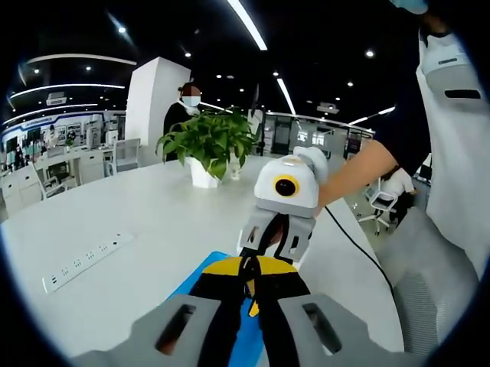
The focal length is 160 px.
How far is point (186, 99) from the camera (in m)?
1.374
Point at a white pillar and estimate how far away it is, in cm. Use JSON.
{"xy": [155, 80], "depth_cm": 216.0}
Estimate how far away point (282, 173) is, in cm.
16.8
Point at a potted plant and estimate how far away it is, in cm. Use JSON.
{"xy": [208, 139], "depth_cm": 53.7}
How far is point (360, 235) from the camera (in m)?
0.385
